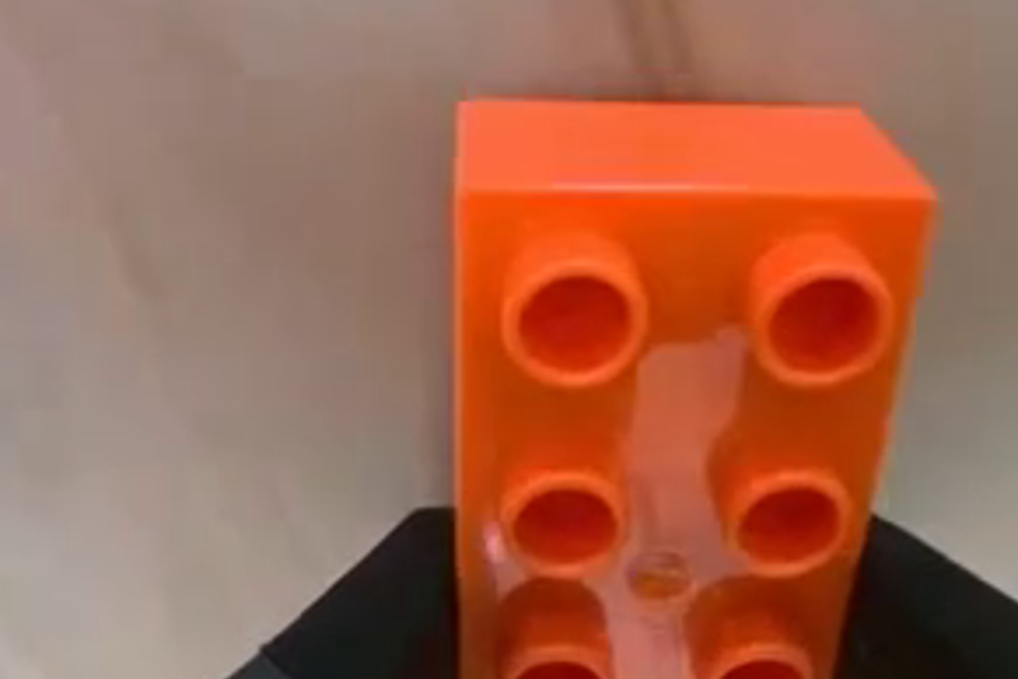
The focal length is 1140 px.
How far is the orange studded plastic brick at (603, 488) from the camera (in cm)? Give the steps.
Actual span ≈ 3.2 cm
Opposite edges: (456, 488), (876, 488)
Span in pixels = 876 − 456 = 420 px
Depth = focal length × actual span / span in pixels = 1140 × 3.2 / 420 = 8.7 cm
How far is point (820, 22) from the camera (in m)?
0.092
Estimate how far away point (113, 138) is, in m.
0.101
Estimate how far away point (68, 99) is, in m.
0.100
